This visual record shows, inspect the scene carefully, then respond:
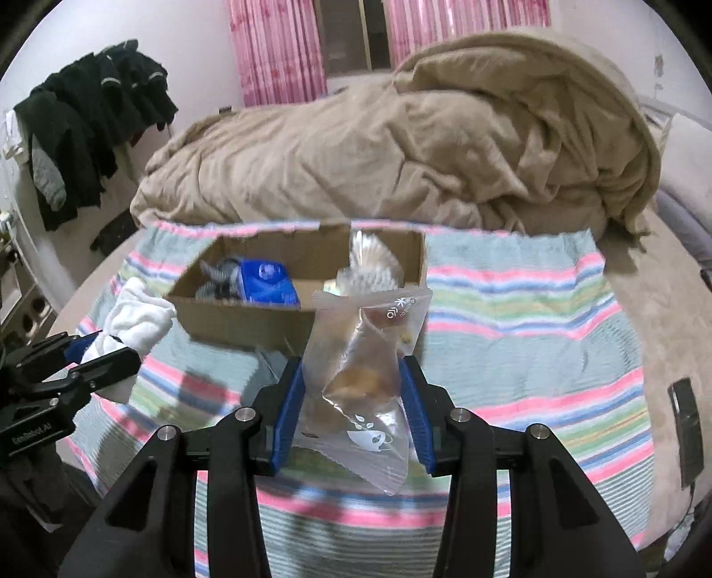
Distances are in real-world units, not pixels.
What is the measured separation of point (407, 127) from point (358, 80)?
2.532 metres

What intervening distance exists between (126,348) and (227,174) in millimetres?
466

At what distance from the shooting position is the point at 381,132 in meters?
0.344

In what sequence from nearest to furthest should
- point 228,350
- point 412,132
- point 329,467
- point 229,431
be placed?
1. point 229,431
2. point 329,467
3. point 228,350
4. point 412,132

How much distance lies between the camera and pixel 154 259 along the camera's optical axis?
407mm

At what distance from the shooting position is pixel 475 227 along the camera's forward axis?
0.374 metres

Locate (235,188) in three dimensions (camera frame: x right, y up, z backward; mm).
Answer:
(-226, 200, -472)

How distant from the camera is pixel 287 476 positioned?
167mm

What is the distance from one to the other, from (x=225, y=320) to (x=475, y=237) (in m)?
0.317

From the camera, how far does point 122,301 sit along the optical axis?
14.7cm

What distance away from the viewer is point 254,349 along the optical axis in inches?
10.00

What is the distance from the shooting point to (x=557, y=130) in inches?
9.63

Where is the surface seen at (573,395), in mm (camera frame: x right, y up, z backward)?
(206, -96, -179)

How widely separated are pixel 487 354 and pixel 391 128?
1.052 feet

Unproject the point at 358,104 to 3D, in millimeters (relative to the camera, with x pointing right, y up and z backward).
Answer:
(14, 402, -492)

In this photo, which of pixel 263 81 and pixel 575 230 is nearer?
pixel 575 230

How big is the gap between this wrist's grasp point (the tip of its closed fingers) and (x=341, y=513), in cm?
12.0

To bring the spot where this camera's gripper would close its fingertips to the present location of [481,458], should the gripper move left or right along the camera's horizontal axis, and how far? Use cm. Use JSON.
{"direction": "right", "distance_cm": 3.3}

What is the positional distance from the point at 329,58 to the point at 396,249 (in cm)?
286.4

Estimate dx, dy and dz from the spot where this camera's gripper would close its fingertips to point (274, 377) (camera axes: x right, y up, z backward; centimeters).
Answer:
(-7.1, -4.1, -10.2)

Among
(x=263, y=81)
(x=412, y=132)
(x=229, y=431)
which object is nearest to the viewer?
(x=229, y=431)

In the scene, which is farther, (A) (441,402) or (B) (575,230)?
(B) (575,230)

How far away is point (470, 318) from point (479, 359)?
2.24 inches

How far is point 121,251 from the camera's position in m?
0.555

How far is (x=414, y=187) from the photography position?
0.348 meters

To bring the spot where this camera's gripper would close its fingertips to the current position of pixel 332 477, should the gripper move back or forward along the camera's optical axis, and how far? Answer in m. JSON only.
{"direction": "forward", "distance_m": 0.037}

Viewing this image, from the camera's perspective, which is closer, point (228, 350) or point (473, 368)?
point (473, 368)
